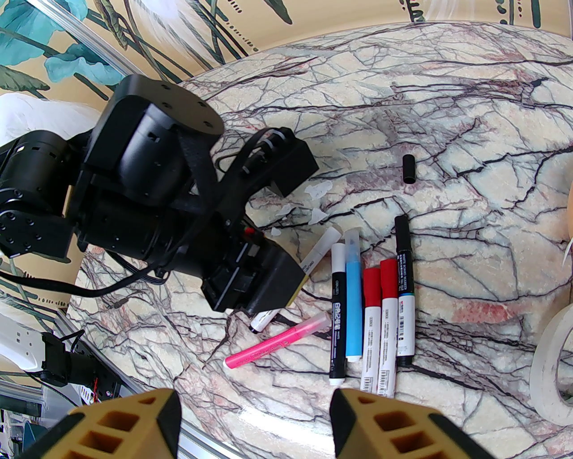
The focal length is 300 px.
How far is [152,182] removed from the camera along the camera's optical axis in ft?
0.53

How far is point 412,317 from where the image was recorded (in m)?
0.23

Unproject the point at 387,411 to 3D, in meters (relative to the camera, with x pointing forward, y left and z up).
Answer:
(0.065, -0.035, -0.049)

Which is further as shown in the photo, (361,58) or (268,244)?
(361,58)

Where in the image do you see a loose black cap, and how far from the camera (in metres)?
(407, 169), 0.291 metres

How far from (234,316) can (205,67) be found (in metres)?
0.67

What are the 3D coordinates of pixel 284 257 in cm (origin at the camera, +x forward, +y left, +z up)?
(23.5, -2.1, -1.9)

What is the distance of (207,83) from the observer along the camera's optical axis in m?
0.66

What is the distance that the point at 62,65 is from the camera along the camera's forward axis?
0.60 meters

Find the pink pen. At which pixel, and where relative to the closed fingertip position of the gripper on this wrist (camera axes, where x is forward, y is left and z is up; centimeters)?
[277,343], offset (20.7, -1.8, -6.5)

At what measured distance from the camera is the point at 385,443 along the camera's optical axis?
50 millimetres

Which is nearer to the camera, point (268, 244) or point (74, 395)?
point (268, 244)

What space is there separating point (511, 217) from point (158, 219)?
321mm

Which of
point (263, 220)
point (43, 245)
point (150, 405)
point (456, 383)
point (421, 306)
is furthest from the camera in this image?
point (263, 220)

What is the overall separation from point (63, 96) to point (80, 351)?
65.8 cm

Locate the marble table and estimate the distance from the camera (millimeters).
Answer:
[470, 111], 276 millimeters

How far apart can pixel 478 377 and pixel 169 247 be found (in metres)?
0.28

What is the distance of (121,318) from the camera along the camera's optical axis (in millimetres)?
480

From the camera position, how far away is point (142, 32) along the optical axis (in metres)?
0.62

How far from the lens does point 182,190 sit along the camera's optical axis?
0.18 metres
